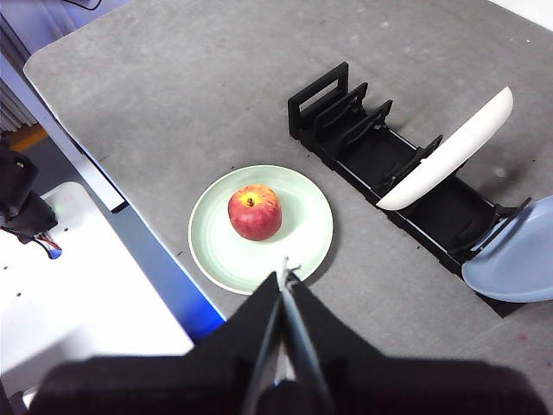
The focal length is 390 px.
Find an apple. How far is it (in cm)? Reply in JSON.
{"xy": [254, 207], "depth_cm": 49.8}
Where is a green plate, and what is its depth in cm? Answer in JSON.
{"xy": [237, 263], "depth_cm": 52.8}
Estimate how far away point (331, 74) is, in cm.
59.7
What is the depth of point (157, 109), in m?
0.68
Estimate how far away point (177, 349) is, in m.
0.48
